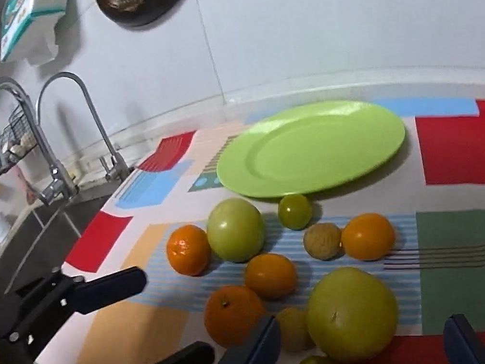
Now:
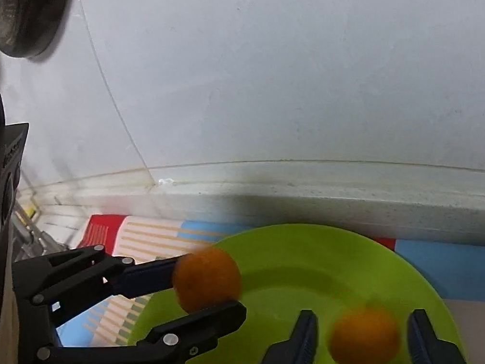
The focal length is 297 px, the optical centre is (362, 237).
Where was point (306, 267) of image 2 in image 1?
[324, 113]
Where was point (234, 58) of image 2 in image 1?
[291, 28]
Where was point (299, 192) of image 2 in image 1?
[317, 87]
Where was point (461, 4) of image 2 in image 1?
[378, 2]
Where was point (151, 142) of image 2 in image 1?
[231, 75]
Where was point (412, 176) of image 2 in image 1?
[369, 73]
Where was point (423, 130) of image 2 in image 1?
[371, 52]
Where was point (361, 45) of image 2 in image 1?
[344, 21]
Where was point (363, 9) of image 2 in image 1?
[344, 8]
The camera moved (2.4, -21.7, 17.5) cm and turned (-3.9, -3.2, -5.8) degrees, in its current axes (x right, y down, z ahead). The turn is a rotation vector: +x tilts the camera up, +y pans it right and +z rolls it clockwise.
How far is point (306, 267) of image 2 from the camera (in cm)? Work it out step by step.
Match in image 1: (324, 113)
Lens distortion: too large to triangulate
Depth by eye: about 19.1 cm
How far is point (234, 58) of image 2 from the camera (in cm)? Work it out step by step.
Match in image 1: (291, 28)
Lens distortion: too large to triangulate
Depth by eye: about 13.9 cm
